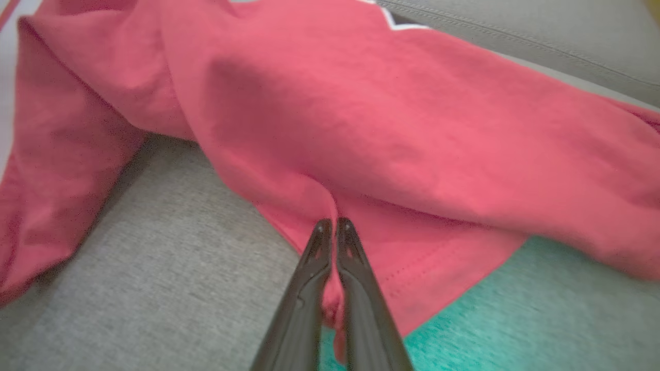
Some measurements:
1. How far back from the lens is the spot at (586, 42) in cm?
29.6 cm
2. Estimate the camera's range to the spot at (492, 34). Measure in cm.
31.7 cm
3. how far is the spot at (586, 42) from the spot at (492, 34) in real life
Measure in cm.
11.5 cm
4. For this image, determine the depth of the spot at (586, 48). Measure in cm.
29.6 cm
